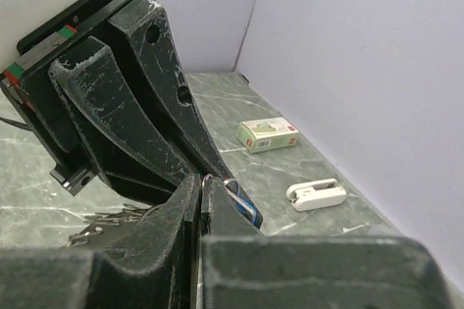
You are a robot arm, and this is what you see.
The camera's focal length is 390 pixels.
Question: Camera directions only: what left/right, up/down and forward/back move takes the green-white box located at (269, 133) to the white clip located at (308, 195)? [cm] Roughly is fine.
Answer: right by 5 cm, down by 10 cm, back by 10 cm

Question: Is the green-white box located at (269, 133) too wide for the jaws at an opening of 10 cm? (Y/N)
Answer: N

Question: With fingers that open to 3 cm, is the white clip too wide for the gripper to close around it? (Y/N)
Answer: Y

